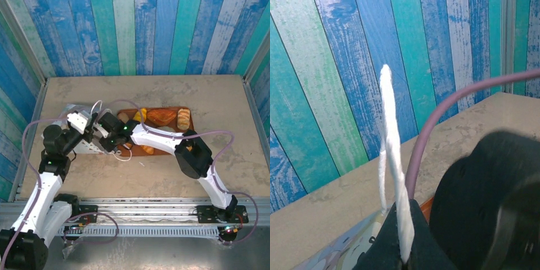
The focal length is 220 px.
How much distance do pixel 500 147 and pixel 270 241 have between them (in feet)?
1.725

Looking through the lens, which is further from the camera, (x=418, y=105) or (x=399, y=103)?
(x=418, y=105)

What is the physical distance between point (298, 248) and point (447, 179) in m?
0.420

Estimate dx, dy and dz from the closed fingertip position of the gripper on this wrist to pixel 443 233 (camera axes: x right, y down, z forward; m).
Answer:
(0.020, 0.019, 0.021)

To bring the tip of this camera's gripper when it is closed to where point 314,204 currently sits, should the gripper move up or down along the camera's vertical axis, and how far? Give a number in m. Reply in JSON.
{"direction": "down", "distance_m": 0.135}

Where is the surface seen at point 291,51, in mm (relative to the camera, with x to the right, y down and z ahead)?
(-248, -183, 475)

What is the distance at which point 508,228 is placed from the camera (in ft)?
0.261

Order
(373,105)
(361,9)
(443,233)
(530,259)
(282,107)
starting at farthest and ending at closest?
1. (373,105)
2. (361,9)
3. (282,107)
4. (443,233)
5. (530,259)

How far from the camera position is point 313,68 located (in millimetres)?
509

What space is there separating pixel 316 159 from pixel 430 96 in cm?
39.8

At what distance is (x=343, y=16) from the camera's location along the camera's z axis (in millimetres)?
514

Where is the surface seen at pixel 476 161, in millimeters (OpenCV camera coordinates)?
(36, 13, 111)

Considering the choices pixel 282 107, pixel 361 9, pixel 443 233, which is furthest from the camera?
pixel 361 9

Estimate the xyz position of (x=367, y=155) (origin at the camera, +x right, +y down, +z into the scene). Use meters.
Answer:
(-0.111, 0.059, 0.653)

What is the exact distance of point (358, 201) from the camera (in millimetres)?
504

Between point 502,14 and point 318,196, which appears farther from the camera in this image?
point 502,14

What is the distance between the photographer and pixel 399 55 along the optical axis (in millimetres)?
621

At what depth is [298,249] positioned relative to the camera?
1.386 ft

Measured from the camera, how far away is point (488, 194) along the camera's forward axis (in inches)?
3.65

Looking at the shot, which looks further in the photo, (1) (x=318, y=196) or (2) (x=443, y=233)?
(1) (x=318, y=196)

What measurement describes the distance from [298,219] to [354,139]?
0.239 m

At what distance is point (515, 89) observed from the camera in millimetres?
901

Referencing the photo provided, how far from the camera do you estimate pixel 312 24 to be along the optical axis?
0.482 meters

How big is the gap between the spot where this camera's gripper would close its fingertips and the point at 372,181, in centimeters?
47.6

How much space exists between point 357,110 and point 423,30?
0.306 metres

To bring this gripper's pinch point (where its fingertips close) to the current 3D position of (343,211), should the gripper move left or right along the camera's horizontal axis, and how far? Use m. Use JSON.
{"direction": "left", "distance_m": 0.138}

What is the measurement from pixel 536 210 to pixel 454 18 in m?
0.736
